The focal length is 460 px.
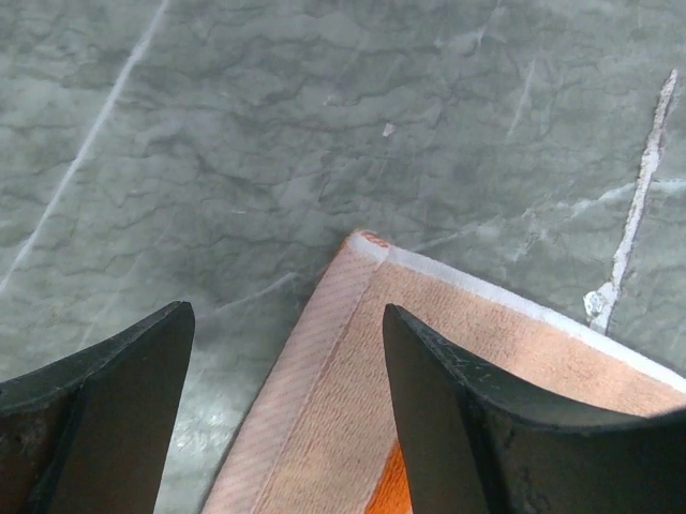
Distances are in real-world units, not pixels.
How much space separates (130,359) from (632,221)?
0.581ft

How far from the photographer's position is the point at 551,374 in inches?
7.10

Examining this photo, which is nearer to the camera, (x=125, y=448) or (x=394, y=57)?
(x=125, y=448)

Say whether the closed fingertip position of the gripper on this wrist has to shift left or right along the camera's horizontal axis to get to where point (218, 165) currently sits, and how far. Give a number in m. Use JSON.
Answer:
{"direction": "left", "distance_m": 0.025}

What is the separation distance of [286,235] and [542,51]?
0.110 metres

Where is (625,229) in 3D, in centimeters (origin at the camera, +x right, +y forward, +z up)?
(10.4, 17.9, 1.0)

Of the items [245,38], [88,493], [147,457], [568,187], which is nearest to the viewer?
[88,493]

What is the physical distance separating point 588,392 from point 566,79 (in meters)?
0.116

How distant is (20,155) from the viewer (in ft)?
0.487

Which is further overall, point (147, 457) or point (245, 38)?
point (245, 38)

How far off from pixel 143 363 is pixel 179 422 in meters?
0.076

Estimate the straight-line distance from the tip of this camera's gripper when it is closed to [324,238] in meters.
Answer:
0.032

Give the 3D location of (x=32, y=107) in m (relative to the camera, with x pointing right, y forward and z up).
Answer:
(-0.105, 0.147, 0.051)

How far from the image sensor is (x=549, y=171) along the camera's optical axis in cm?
17.2

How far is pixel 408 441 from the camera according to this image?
0.378 feet

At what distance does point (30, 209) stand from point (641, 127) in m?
0.218

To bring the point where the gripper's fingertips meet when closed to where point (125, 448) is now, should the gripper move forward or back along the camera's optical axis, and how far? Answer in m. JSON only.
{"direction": "back", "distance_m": 0.055}

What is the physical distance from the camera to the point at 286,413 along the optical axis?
17.0 centimetres

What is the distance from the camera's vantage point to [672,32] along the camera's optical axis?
171mm

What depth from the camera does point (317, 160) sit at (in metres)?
0.161

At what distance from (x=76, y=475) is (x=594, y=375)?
17.7 cm

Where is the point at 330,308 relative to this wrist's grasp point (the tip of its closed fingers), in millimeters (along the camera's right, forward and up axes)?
(14, 20, 0)

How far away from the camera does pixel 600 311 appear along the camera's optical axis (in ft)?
0.597

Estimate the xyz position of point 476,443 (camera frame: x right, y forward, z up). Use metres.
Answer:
(0.020, 0.072, -0.028)

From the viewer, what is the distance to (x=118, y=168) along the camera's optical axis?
0.502ft

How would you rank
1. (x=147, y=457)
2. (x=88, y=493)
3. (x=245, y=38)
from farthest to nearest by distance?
(x=245, y=38), (x=147, y=457), (x=88, y=493)
